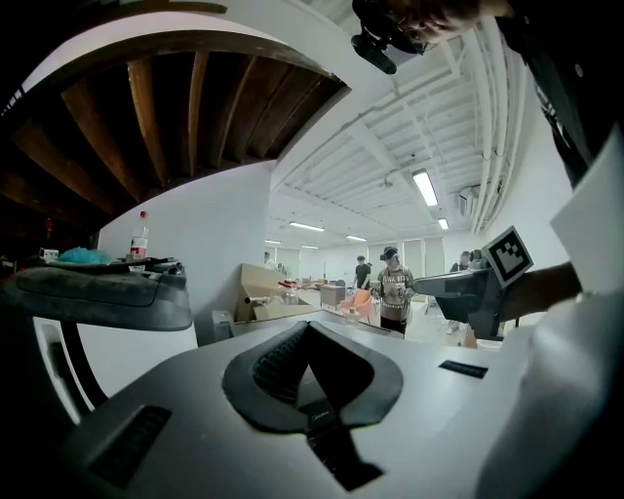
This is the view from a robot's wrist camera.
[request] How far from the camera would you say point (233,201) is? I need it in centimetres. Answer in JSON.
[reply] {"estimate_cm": 146.1}
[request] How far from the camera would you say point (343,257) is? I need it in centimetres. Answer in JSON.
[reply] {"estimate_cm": 511.2}
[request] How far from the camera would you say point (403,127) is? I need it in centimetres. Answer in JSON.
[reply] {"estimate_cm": 117.4}
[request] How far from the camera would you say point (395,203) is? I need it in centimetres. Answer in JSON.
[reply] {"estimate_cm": 293.6}
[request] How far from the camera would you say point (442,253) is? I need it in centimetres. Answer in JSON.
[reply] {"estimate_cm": 353.4}
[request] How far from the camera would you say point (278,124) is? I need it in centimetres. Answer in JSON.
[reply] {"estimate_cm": 109.7}
